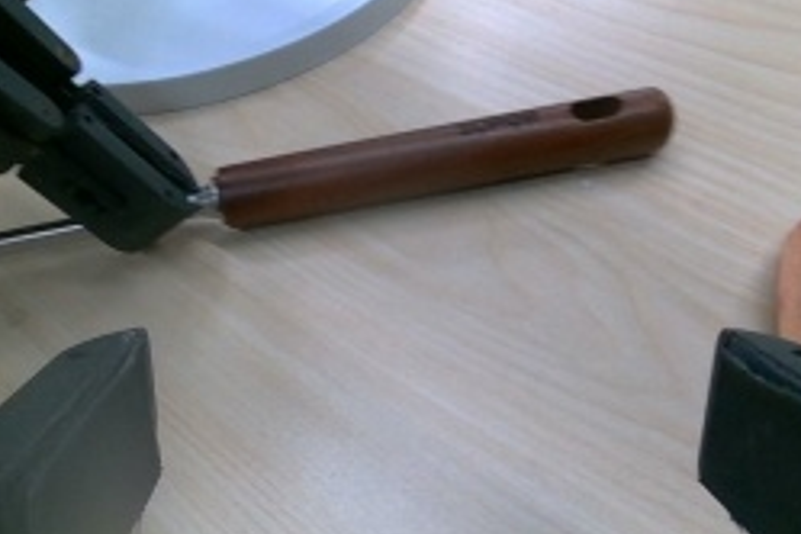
### how long the brown handle at x=606, y=130 is (centimeters)? Roughly is fine. Format: JSON
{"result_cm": 12}

### I want to know how far the brown handle at x=606, y=130 is from the camera. Use centimeters. Roughly is fine. Format: JSON
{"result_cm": 18}

### Wider than 4 cm? I mean the brown handle at x=606, y=130. Format: JSON
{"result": false}

